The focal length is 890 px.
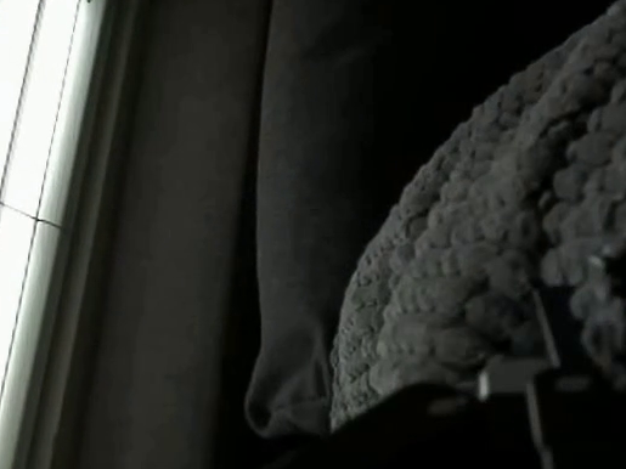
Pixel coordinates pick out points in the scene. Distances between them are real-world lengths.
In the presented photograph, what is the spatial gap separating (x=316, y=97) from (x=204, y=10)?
23.8 centimetres

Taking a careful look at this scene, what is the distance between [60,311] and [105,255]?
0.064 metres

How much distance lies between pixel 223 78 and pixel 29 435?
0.351m

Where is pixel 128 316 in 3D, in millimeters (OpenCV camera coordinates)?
(-157, 71, 794)

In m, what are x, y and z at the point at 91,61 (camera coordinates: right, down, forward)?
(-0.208, -0.166, 0.891)

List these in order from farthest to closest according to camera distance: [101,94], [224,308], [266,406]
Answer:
[101,94], [224,308], [266,406]

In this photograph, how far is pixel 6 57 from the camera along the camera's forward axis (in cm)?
80.9

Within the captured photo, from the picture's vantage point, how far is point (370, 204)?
641 mm

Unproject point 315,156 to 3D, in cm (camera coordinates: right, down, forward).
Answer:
(0.3, -5.9, 67.8)

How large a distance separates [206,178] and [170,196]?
39 mm

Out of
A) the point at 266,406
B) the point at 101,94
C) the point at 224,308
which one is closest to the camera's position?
the point at 266,406

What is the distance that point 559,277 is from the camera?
14.6 cm

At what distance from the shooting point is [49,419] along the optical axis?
2.500ft

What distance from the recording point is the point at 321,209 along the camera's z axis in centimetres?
65.1

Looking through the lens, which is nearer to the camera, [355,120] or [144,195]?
[355,120]

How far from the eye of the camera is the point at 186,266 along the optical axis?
77.9cm

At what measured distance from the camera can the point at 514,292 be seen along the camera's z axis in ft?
0.510

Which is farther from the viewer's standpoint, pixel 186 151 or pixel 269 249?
pixel 186 151

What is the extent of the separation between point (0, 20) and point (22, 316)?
0.839ft

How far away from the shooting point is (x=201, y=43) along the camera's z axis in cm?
87.2

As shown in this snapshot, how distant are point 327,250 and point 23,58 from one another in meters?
0.363

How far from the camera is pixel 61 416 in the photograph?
2.506 feet
